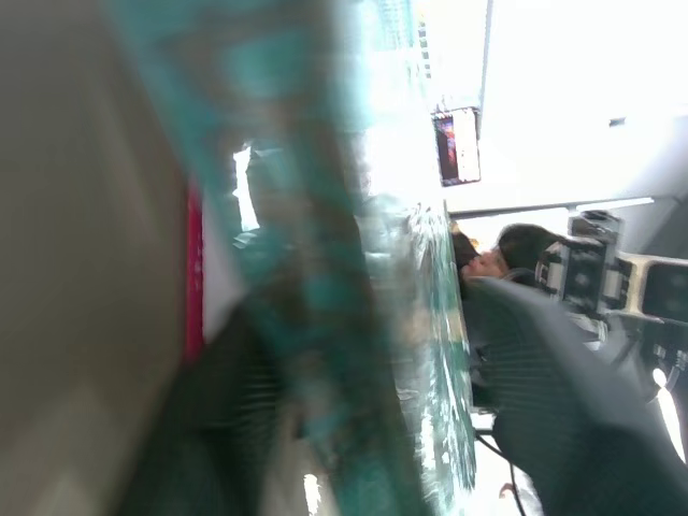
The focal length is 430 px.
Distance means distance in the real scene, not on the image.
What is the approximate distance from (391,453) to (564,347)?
35mm

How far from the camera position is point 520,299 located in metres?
0.081

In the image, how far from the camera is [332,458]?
7.7 cm

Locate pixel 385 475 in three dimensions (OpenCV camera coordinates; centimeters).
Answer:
(0.7, 3.9, 7.6)

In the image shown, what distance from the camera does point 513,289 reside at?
0.281 ft

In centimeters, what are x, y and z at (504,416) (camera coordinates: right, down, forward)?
(2.8, 2.8, 7.5)

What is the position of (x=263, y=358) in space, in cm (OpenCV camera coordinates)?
(-1.3, 1.6, 7.0)

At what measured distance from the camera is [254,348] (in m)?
0.069

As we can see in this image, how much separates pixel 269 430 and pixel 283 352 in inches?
0.54

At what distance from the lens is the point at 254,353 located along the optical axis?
0.069 meters

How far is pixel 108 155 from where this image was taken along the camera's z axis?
78 mm

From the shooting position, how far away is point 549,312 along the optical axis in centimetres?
7.8

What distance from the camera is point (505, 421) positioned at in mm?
74

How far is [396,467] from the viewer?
2.98 inches
